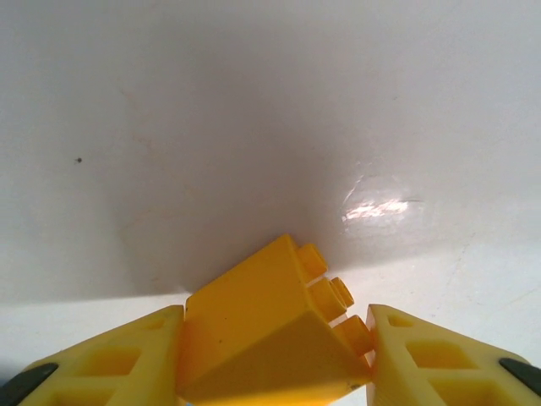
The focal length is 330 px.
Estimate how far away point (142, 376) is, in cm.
6.0
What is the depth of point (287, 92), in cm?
8.5
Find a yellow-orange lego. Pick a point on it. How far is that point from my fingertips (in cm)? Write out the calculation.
Where the fingertips would meet: pixel (276, 326), depth ≈ 9.4 cm
Yellow-orange lego: pixel (259, 344), depth ≈ 7.2 cm
Forward = object depth - fingertip depth = 7.2 - 9.4 = -2.2 cm
Right of the fingertips ≈ -0.4 cm
Down from the fingertips ≈ -0.4 cm
Distance = √(forward² + right² + down²) = √((-2.2)² + (-0.4)² + (-0.4)²) = 2.3 cm
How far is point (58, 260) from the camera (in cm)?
9.6
